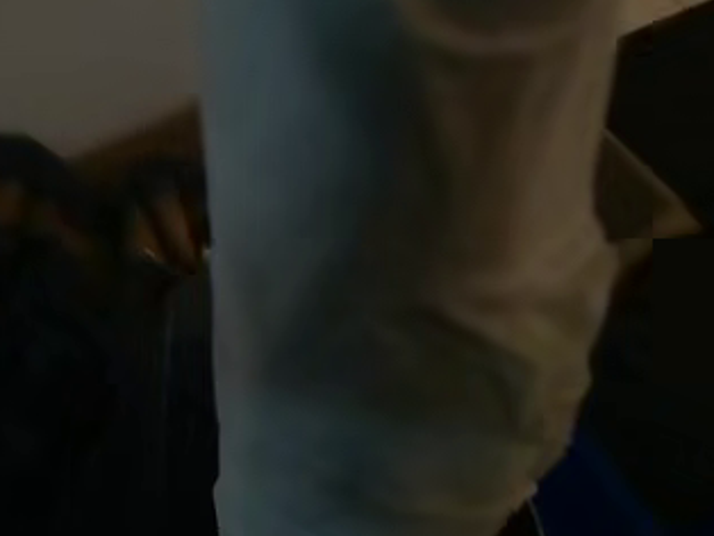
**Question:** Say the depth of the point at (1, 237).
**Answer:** 55.3 centimeters.

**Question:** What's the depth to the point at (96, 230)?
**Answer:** 57.6 centimeters.

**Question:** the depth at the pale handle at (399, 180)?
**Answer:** 5.0 centimeters.

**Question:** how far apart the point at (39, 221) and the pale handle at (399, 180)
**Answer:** 55.4 centimeters.

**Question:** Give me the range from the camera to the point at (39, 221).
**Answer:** 56.4 centimeters.

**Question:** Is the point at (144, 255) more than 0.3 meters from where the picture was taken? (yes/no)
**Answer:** Yes.

